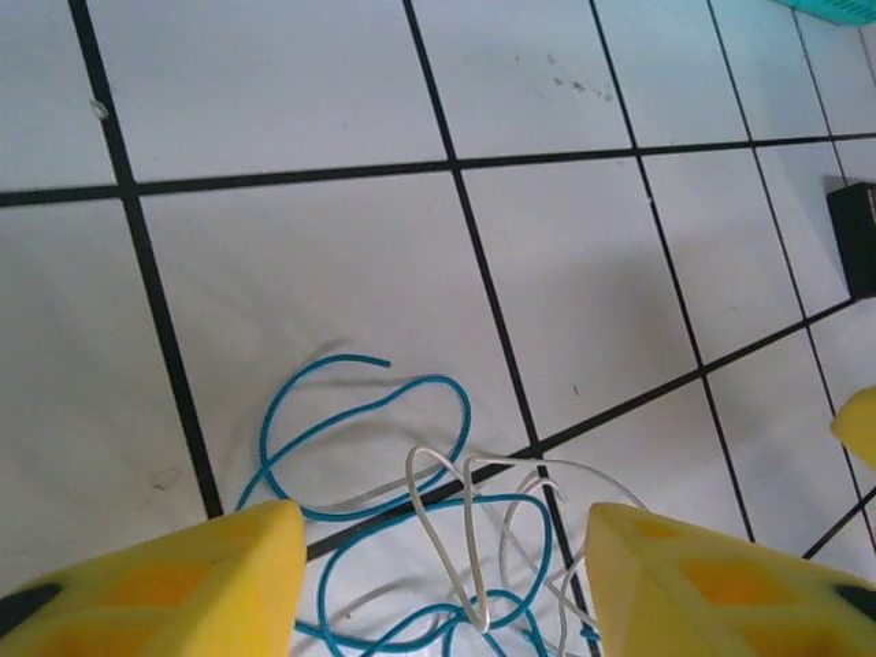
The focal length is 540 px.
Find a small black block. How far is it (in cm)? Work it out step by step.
Pixel: (853, 204)
Opposite edges: (851, 185), (851, 297)
Size in the image = 297 - 185 = 112 px
Actual size ~ 6.6 cm
Distance = focal length * actual size / size in the image = 540 * 6.6 / 112 = 31.8 cm
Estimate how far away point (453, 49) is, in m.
0.19
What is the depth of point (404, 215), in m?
0.17
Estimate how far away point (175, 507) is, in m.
0.13
